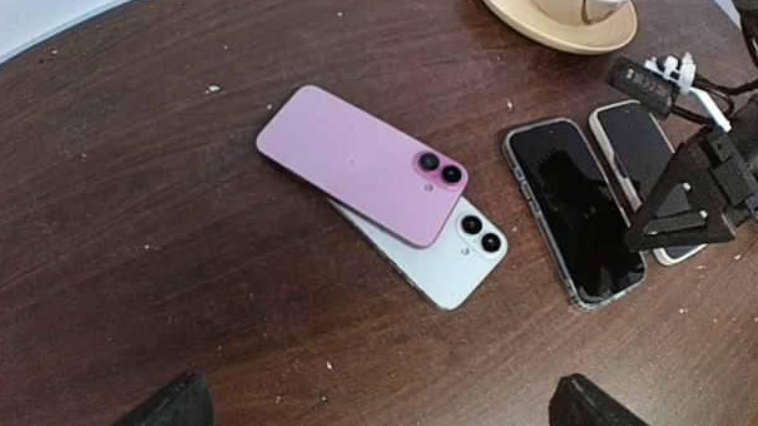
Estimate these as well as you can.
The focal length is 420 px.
Scanning the camera image from right to left, does the black phone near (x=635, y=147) show up later than the gripper?
=> no
If the camera image were mistakenly flipped horizontally, would the black phone appear to the right or left of the gripper?
=> left
